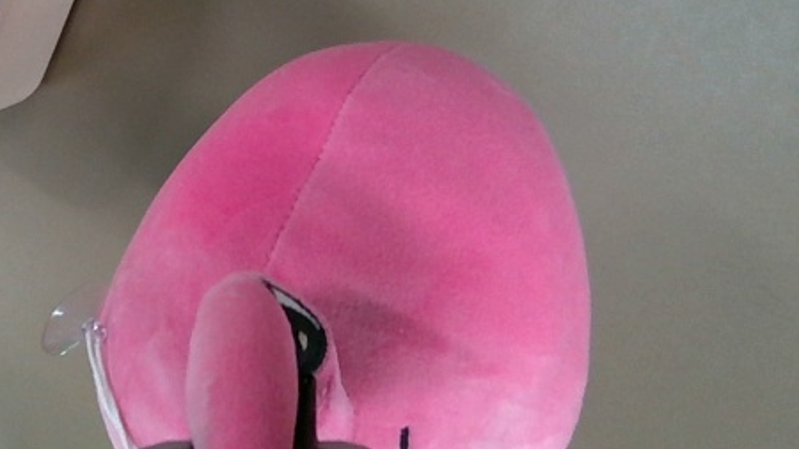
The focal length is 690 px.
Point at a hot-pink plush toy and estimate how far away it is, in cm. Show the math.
Position in the image: (380, 183)
Opposite edges: (105, 376), (575, 222)
Size in pixels = sqrt((575 - 105)^2 + (376 - 222)^2) = 495 px
Real size: about 13.3 cm
Distance from the camera = focal length * real size / size in pixels = 690 * 13.3 / 495 = 18.5 cm
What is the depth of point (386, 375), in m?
0.166
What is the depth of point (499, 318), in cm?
17.8
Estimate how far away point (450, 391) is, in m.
0.170
